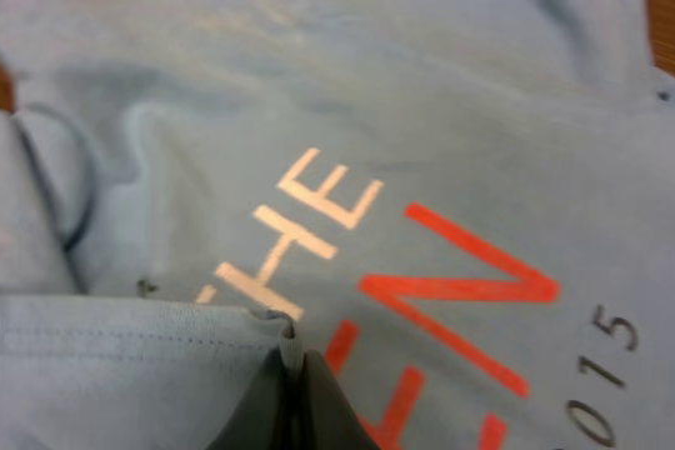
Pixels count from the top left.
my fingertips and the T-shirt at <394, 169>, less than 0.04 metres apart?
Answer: no
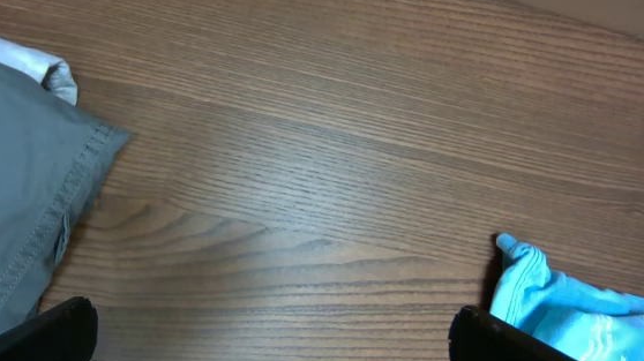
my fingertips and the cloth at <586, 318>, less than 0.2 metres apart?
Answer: no
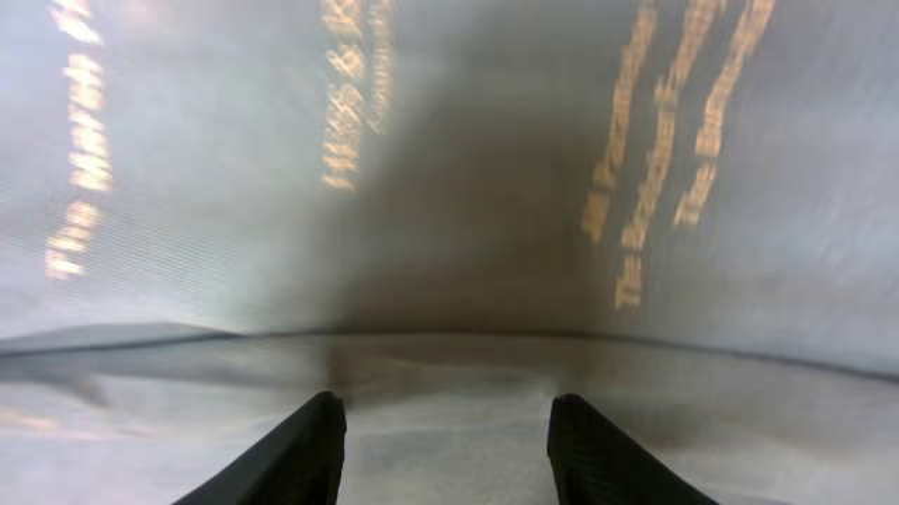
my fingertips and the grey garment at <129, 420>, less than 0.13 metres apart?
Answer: yes
